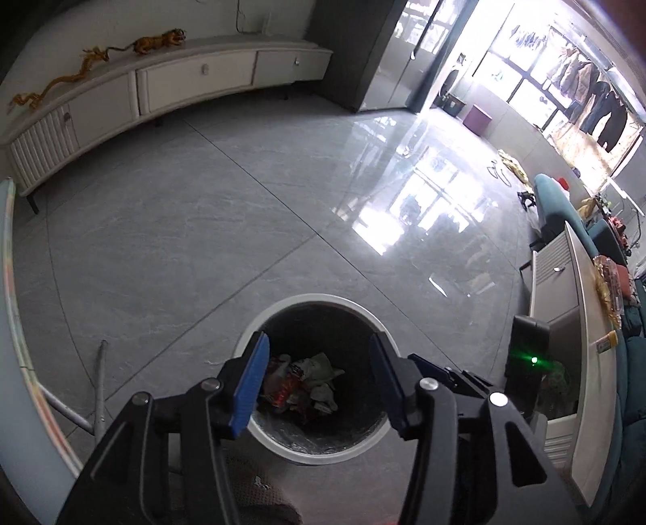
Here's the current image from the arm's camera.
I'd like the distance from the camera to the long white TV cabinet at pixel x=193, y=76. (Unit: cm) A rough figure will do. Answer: 72cm.
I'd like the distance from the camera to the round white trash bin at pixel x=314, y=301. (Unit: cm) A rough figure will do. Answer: 37cm.
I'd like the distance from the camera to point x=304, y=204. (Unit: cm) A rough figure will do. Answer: 83cm.
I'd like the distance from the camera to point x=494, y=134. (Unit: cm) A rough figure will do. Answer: 240cm.
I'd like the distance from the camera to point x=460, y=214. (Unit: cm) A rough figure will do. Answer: 113cm.
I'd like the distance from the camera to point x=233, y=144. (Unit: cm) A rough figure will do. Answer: 91cm.
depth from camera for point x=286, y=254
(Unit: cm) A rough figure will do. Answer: 71cm.
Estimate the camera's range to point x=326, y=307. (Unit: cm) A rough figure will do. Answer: 38cm.
